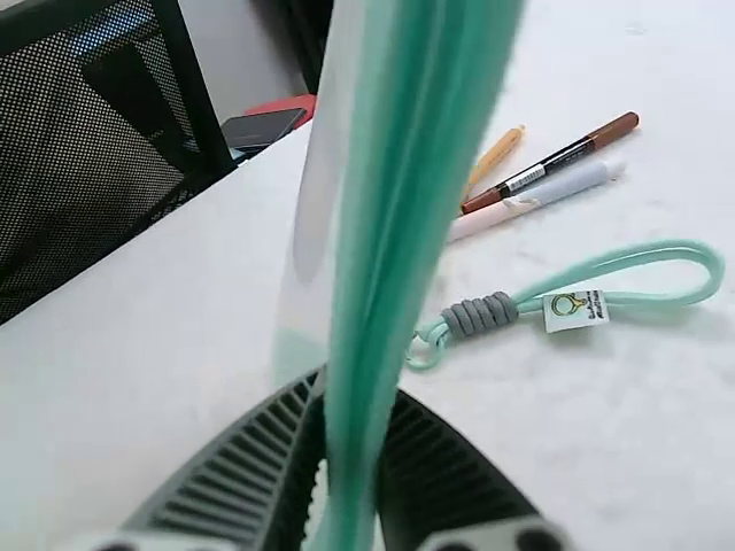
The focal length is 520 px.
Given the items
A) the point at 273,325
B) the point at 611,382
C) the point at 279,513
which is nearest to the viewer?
the point at 279,513

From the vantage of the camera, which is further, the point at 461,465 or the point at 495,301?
the point at 495,301

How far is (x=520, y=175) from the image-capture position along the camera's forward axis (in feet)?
1.183

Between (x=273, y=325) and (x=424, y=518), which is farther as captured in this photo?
(x=273, y=325)

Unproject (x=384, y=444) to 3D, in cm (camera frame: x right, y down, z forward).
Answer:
(0.3, 3.4, 10.5)

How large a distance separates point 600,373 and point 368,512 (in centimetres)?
16.9

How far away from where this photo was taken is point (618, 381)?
23.4 cm

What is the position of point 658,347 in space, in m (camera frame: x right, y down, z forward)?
(0.133, 0.032, 0.240)

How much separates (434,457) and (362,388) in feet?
0.061

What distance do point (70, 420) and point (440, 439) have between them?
305 millimetres

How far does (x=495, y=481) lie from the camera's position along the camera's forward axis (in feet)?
0.303

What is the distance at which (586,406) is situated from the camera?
23.0cm

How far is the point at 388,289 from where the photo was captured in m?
0.095

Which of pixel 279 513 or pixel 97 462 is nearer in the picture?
pixel 279 513

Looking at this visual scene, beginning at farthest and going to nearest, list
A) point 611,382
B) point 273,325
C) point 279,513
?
point 273,325 → point 611,382 → point 279,513

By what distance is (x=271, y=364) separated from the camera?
0.300m

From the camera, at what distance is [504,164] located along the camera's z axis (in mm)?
392

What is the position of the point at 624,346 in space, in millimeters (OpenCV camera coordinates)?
(121, 32, 247)

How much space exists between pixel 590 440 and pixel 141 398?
25.0cm

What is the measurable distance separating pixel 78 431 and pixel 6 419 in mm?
77

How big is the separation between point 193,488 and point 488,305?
8.41 inches

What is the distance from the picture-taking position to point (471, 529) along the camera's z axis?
0.249 ft

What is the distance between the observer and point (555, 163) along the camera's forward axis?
14.26 inches
